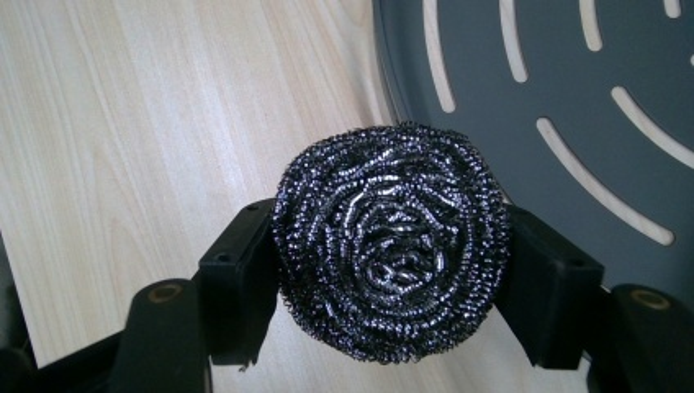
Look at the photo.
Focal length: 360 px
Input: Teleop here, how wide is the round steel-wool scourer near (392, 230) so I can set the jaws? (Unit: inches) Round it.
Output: The round steel-wool scourer near (392, 230) is roughly 2 inches across.
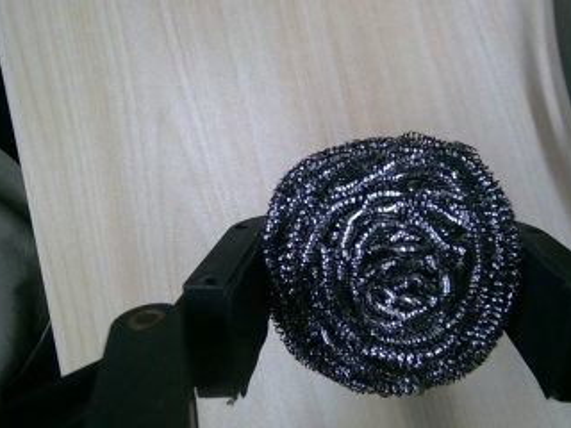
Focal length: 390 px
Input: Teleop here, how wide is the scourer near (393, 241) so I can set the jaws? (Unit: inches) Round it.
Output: The scourer near (393, 241) is roughly 2 inches across.
